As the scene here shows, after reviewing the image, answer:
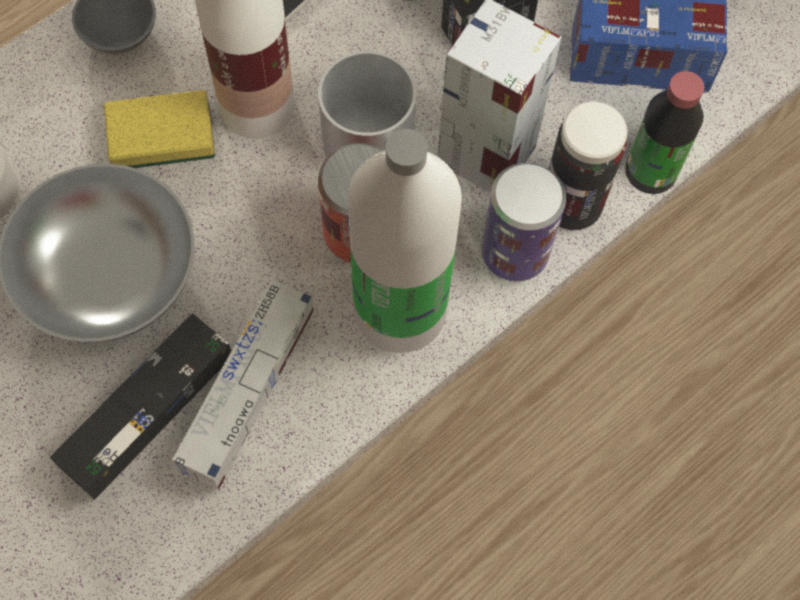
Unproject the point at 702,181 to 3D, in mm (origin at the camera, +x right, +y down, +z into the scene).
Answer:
(548, -215, 2276)

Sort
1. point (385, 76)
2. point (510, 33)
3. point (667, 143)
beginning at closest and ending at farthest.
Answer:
1. point (510, 33)
2. point (667, 143)
3. point (385, 76)

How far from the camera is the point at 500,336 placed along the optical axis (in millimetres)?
1193

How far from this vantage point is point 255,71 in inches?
45.01

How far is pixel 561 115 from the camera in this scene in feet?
4.165

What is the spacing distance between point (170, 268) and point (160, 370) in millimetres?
111

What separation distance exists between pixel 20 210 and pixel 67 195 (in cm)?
4.9

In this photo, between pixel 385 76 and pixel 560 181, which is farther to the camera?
pixel 385 76

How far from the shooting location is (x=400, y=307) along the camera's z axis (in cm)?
106.5

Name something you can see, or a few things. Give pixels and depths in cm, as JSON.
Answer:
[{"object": "box", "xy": [142, 406], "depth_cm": 111.0}]

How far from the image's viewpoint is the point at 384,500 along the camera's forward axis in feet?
6.710

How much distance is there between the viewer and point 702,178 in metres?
2.278

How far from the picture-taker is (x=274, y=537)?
2020mm

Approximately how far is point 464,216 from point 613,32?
0.752 feet

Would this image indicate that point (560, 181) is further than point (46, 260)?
No

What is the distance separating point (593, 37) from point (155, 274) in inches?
18.84

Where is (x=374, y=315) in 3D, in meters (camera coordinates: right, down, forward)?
(-0.022, 0.014, 1.101)

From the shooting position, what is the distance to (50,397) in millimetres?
1149
